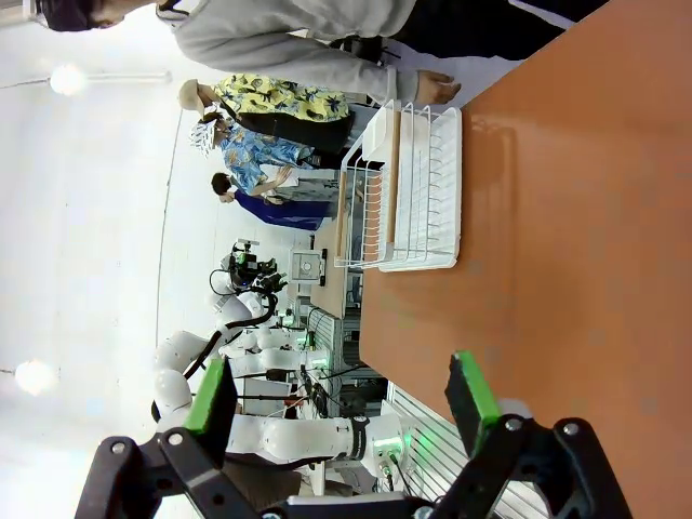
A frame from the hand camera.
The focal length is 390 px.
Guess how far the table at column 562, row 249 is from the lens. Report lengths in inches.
17.5 in

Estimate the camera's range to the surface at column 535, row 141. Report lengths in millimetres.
499 mm

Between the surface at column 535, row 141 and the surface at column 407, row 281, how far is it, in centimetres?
50.0 cm

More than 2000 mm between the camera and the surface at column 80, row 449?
yes

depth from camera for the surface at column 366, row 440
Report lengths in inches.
41.3 in

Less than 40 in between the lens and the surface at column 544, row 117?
yes

